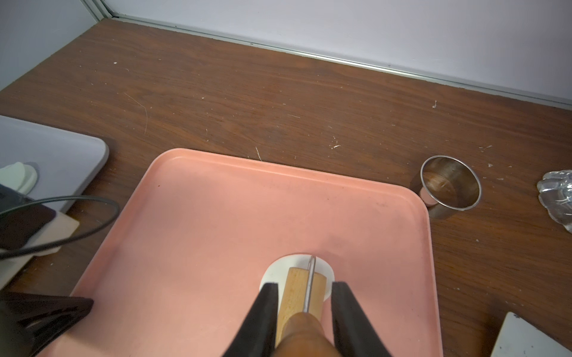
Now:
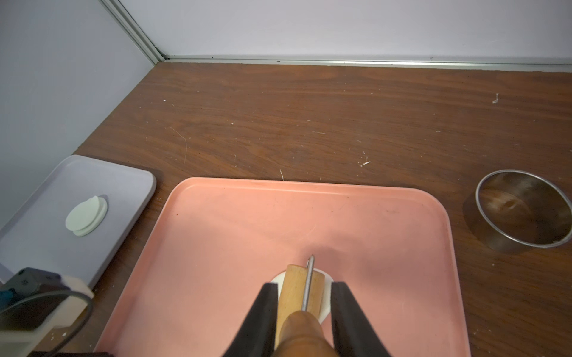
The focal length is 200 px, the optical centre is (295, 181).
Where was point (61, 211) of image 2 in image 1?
out of view
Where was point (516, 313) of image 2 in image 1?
[444, 262]
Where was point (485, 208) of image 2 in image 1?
[426, 186]
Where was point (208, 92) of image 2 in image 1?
[174, 61]
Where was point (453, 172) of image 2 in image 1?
[403, 158]
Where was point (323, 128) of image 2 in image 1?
[297, 113]
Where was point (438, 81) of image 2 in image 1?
[394, 84]
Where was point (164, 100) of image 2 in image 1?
[116, 62]
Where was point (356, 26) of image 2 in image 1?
[329, 24]
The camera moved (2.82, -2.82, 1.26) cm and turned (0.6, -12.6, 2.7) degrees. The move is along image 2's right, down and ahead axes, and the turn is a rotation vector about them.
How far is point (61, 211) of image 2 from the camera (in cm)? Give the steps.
Match in image 1: out of view, so can't triangulate
Depth: about 35.9 cm
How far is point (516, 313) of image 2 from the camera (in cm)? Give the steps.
Match in image 1: (444, 262)
Lens distortion: small, but non-square pixels can throw off triangulation
Depth: about 17.5 cm
